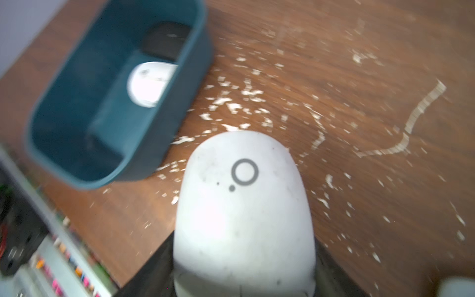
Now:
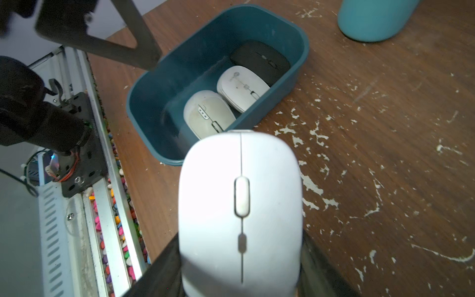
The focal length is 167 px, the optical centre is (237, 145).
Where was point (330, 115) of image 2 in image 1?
[257, 69]
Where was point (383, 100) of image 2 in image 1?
[300, 35]
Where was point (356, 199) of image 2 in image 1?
[302, 137]
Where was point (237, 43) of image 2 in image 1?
[143, 33]
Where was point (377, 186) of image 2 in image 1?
[317, 117]
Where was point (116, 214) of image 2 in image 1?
[76, 267]
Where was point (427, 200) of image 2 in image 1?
[361, 110]
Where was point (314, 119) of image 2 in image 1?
[243, 79]
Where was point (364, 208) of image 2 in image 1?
[310, 141]
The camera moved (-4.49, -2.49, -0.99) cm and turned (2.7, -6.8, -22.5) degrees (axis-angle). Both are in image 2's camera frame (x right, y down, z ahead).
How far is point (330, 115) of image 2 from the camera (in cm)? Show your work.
Same point in image 1: (257, 69)
Lens distortion: small, but non-square pixels can throw off triangulation
Depth by eye ~ 23.7 cm
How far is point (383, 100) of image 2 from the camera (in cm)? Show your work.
Same point in image 1: (300, 35)
Lens distortion: small, but non-square pixels can throw off triangulation
Depth by eye ~ 23.2 cm
